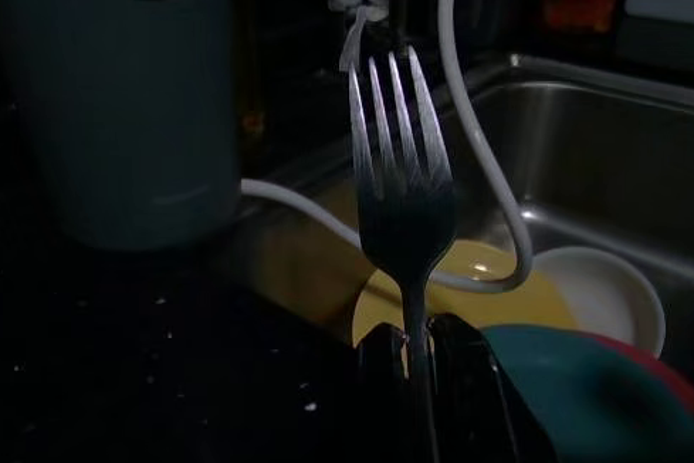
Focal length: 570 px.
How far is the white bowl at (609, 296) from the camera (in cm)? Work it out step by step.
Real size ≈ 11.2 cm
Opposite edges: (546, 274), (663, 315)
Size in pixels = √((663 − 546)² + (315 − 274)²) = 124 px
Depth = focal length × real size ÷ size in pixels = 570 × 11.2 ÷ 124 = 51.5 cm
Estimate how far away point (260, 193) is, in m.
0.39
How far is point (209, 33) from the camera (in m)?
0.28
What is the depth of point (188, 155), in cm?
30.3
